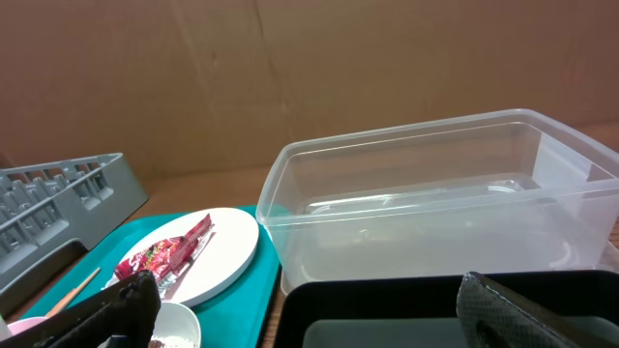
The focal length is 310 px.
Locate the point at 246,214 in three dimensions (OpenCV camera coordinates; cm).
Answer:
(-8.7, 6.0, 45.2)

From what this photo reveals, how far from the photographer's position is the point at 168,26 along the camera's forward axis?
556 millimetres

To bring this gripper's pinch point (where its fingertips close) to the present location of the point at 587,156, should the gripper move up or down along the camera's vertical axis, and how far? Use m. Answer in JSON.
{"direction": "up", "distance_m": 0.050}

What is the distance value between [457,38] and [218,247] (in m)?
0.488

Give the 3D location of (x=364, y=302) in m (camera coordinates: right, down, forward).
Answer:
(0.051, 0.116, 0.280)

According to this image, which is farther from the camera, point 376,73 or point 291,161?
point 376,73

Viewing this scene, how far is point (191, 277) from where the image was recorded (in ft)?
1.224

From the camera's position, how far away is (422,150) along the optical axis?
1.373ft

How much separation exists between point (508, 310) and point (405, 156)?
0.368 meters

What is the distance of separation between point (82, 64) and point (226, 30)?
1.029ft

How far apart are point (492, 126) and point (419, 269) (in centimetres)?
21.5

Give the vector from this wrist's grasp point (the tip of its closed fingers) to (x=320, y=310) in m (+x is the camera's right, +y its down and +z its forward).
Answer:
(0.013, 0.094, 0.197)

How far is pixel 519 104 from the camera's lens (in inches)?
21.22

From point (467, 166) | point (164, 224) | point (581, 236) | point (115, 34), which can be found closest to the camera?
point (581, 236)

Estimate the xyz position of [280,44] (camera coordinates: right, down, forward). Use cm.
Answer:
(-4.5, -22.3, 54.6)

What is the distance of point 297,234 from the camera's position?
0.930ft

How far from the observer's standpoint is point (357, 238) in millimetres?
280

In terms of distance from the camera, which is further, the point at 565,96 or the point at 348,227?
the point at 565,96

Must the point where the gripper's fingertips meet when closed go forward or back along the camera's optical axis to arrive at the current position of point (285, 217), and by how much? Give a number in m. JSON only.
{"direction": "forward", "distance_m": 0.183}

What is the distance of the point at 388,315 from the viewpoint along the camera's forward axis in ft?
0.922

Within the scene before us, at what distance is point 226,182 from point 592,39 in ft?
2.160

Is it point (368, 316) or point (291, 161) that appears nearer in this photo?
point (368, 316)

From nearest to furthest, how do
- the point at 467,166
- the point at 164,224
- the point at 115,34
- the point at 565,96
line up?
the point at 467,166 → the point at 164,224 → the point at 565,96 → the point at 115,34

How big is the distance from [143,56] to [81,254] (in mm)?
366

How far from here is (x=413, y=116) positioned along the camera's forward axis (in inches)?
22.55

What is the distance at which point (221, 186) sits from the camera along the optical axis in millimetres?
618

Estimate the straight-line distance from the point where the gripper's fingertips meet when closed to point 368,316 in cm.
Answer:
22.0
